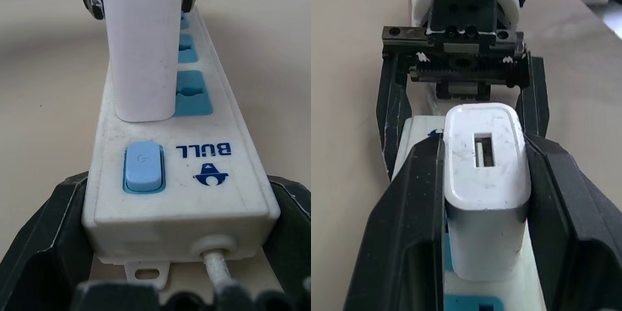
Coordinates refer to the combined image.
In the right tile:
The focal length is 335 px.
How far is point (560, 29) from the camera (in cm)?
30.2
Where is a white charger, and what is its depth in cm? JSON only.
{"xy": [484, 187], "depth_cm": 8.4}
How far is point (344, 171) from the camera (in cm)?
19.6
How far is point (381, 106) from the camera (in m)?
0.175
